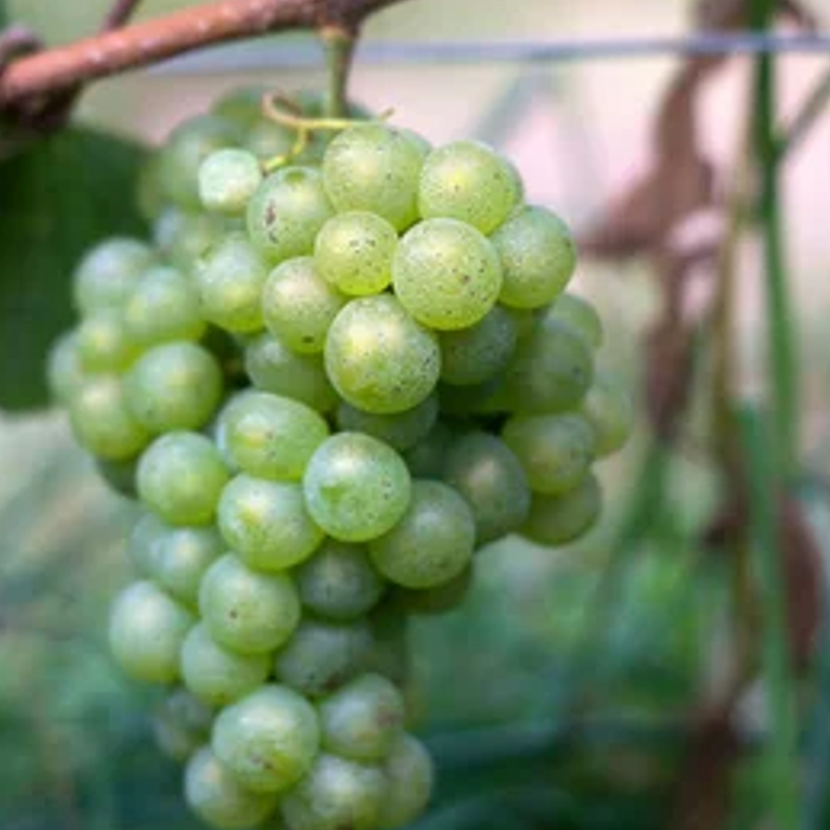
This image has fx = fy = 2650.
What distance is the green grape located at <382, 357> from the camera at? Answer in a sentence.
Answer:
The depth is 33.1 cm.
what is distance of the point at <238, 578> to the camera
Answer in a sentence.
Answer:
It's roughly 35.1 cm from the lens.
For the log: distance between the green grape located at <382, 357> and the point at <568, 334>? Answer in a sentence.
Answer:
It comes to 4.1 cm.
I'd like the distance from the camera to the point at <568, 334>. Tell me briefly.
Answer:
Roughly 36.3 cm from the viewpoint.
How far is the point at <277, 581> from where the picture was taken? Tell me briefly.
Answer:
35.1 cm or so.
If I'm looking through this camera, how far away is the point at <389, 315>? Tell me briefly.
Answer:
33.3 cm, roughly.
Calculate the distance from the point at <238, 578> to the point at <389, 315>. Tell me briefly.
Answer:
Around 4.4 cm.
